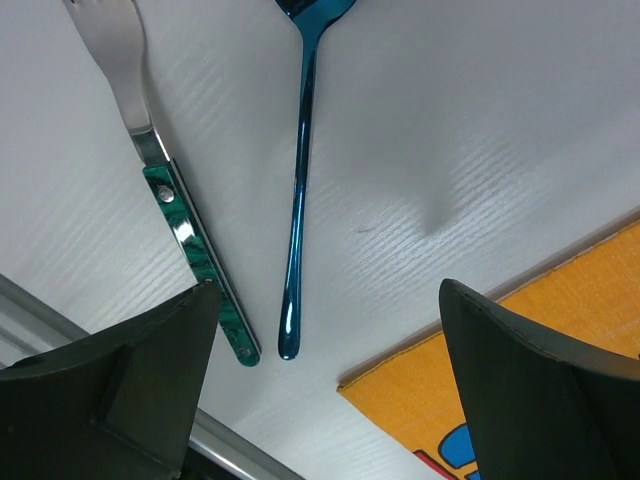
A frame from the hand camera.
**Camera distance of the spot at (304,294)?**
approximately 7.4 inches

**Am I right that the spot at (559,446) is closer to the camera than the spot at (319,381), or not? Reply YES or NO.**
YES

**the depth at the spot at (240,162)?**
approximately 6.2 inches

